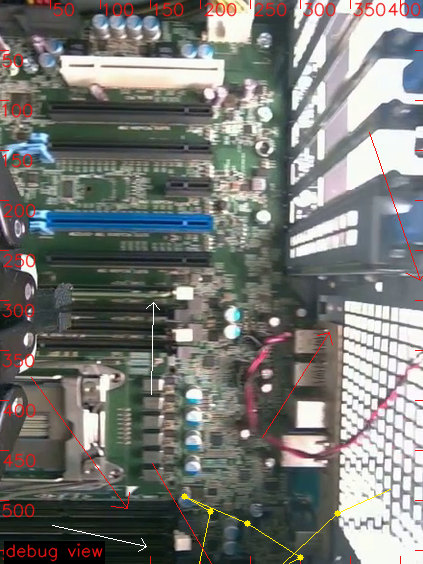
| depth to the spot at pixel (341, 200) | 13.5 centimeters |
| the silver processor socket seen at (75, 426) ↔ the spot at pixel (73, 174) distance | 14.2 centimeters |
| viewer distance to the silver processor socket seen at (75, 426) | 20.5 centimeters |
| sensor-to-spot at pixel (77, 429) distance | 20.5 centimeters |
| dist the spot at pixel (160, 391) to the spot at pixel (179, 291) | 6.1 centimeters |
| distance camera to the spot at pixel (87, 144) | 20.7 centimeters |
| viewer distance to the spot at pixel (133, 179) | 21.4 centimeters |
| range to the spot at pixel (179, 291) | 19.6 centimeters |
